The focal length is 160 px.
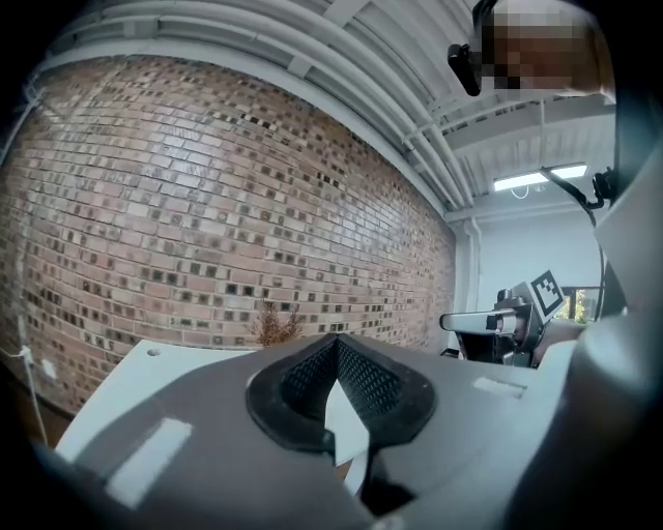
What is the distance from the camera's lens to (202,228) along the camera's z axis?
0.540 metres

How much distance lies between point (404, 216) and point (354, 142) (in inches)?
32.60

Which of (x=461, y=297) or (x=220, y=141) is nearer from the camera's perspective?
(x=220, y=141)

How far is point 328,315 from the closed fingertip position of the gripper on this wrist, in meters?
0.834

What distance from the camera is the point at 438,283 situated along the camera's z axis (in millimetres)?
1972

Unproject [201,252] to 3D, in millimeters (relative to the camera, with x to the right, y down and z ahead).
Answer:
(-550, -42, 539)

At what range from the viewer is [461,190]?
1.718 metres

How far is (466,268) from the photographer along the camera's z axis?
249.2 centimetres

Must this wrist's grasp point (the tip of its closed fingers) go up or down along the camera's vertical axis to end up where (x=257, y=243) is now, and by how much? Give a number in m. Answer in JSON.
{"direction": "up", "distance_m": 0.139}

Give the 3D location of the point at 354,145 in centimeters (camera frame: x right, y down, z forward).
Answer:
(17.2, -93.8, 107.6)

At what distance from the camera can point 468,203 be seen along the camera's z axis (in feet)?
6.218

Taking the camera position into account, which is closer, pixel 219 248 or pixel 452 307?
pixel 219 248

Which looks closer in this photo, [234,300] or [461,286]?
[234,300]

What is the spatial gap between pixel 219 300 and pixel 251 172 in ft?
2.034

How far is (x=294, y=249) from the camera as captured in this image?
2.584 ft

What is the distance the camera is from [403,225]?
141.4 cm

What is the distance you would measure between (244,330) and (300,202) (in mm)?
708

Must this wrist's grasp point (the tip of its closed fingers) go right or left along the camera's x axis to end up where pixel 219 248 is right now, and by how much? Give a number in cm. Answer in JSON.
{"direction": "left", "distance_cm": 49.7}

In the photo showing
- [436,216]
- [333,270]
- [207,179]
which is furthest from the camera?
[436,216]

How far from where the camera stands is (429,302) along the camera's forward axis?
1765mm

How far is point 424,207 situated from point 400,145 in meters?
0.813

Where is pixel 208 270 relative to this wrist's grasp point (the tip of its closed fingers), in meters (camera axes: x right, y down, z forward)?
(-0.531, -0.017, 0.445)

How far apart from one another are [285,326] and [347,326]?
1.799 ft

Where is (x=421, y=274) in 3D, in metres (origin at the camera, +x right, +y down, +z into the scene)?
(0.985, 0.143, 1.617)

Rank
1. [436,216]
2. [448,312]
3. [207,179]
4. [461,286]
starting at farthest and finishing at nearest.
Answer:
[461,286] > [448,312] > [436,216] > [207,179]

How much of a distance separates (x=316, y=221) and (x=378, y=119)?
1321 millimetres

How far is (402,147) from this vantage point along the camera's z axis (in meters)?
1.536
